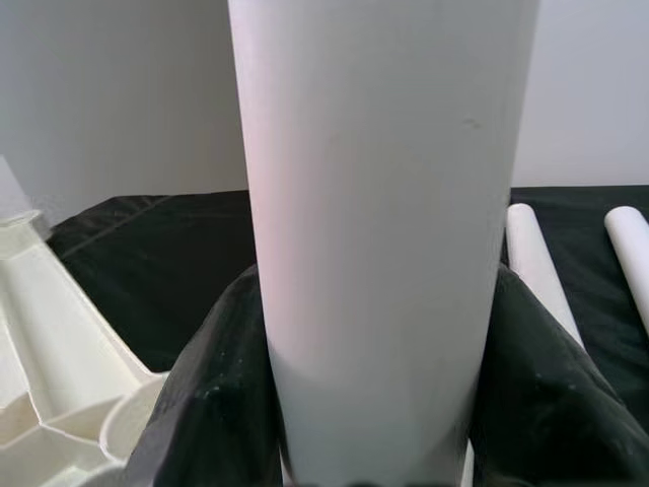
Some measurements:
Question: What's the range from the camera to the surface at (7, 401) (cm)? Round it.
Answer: 25 cm.

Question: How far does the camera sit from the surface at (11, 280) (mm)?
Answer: 407 mm.

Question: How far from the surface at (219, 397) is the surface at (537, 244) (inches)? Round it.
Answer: 14 in.

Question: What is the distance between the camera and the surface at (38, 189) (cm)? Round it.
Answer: 87 cm.

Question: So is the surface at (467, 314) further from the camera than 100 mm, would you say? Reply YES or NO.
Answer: NO.

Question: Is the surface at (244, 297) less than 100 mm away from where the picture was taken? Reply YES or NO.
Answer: YES.

